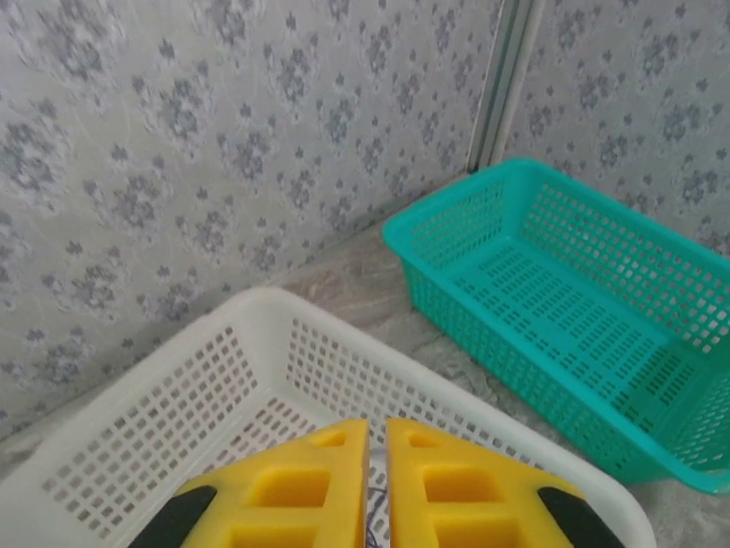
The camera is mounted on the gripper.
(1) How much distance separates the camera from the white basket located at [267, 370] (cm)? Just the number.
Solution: 42.6
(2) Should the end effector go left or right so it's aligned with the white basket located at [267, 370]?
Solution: left
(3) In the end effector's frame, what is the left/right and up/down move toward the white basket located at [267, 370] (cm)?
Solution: 10.3 to the left, 19.4 down
